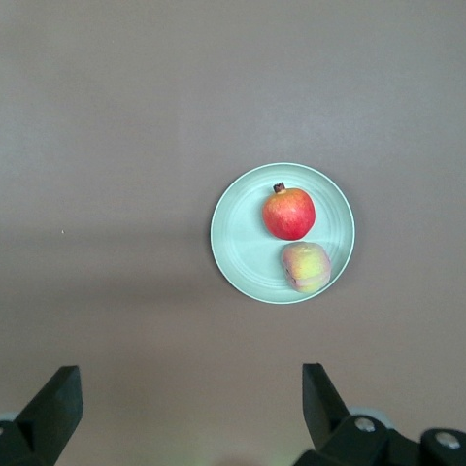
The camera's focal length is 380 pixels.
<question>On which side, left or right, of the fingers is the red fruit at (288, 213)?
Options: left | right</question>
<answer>right</answer>
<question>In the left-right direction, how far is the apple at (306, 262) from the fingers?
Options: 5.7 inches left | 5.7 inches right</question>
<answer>5.7 inches right</answer>
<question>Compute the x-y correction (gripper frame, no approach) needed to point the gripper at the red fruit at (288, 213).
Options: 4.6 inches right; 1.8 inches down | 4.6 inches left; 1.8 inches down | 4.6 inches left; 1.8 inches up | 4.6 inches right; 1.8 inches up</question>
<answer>4.6 inches right; 1.8 inches up</answer>
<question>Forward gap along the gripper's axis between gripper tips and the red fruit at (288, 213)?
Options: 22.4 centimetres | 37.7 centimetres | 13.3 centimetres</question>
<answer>37.7 centimetres</answer>
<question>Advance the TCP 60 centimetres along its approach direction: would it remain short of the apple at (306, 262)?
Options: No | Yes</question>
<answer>No</answer>
